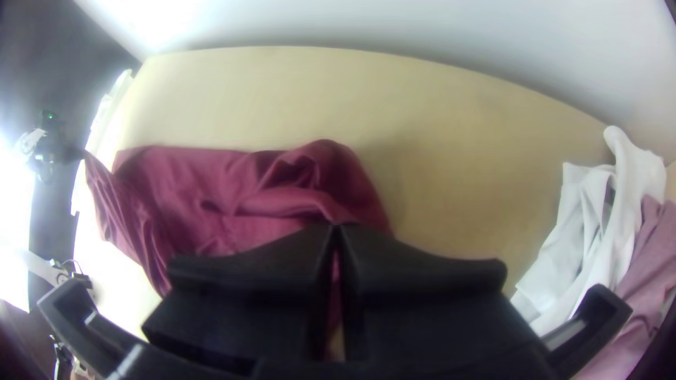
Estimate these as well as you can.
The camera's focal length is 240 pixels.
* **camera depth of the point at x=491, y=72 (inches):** 12.7
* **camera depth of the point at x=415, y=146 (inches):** 8.4
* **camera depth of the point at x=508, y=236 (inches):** 6.3
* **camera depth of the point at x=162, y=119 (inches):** 14.1
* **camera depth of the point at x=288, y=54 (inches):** 12.2
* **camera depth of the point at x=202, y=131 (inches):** 12.0
